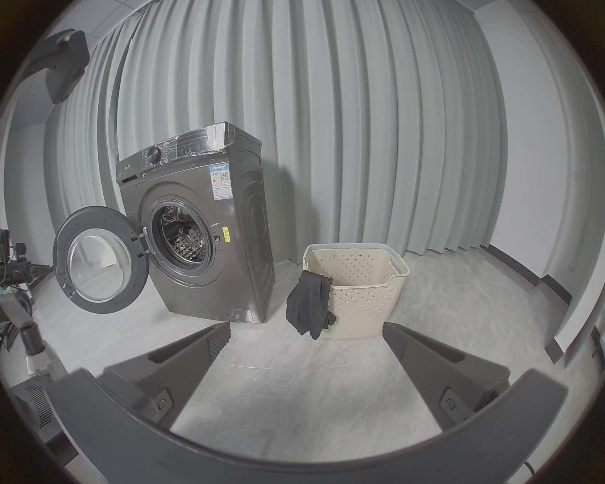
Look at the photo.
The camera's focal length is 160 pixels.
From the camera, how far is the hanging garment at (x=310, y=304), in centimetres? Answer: 49.8 centimetres
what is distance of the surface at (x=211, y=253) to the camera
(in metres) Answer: 0.576 metres
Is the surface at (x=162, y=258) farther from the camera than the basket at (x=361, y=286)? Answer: yep
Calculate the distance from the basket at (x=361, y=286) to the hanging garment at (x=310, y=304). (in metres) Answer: 0.177 metres
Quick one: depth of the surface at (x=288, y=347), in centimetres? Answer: 62.8 centimetres
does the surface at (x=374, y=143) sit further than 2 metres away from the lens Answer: nope
